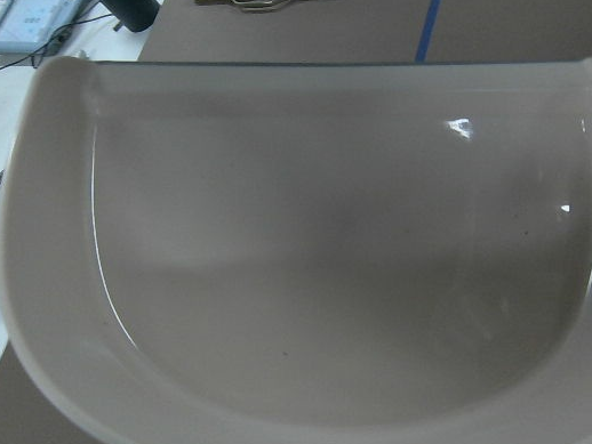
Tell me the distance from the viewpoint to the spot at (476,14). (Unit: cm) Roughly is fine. 51 cm
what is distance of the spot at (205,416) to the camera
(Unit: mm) 187 mm
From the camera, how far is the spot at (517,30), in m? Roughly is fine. 0.49 m
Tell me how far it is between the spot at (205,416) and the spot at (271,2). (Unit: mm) 573 mm
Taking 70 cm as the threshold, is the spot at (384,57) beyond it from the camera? no
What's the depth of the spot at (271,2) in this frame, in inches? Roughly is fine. 26 in
